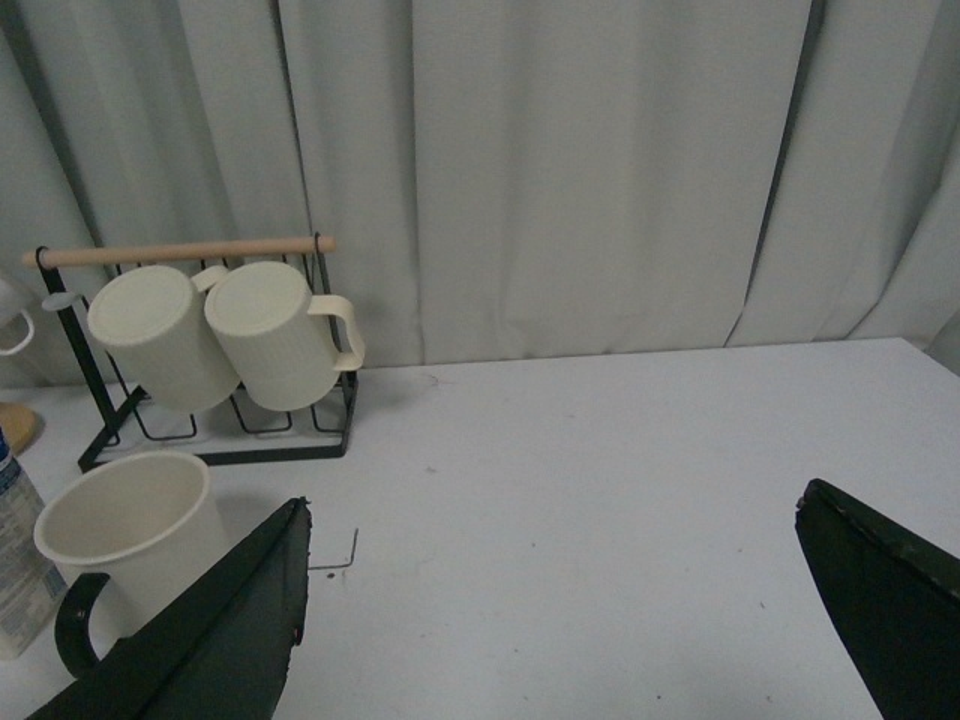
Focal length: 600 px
Prompt: how wide the cup near x=272, y=326 is?
Response: 8.7cm

